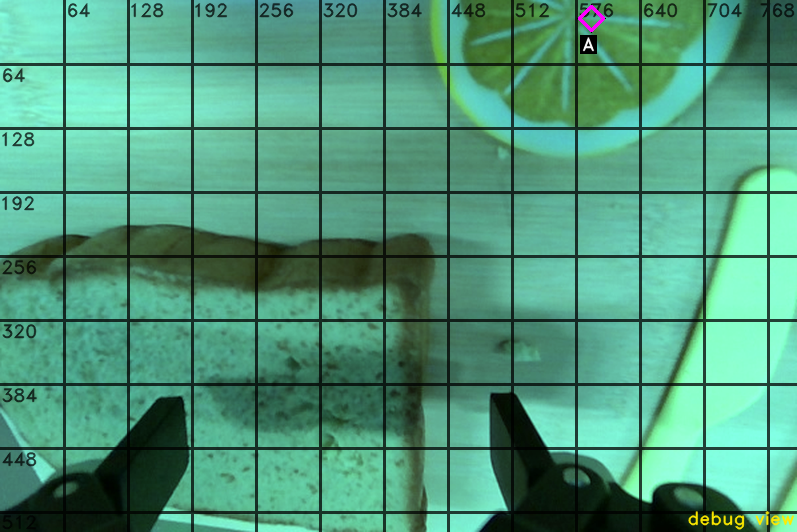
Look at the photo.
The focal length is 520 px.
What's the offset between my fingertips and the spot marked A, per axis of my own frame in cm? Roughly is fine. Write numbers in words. Right: five centimetres, up: ten centimetres and back: five centimetres
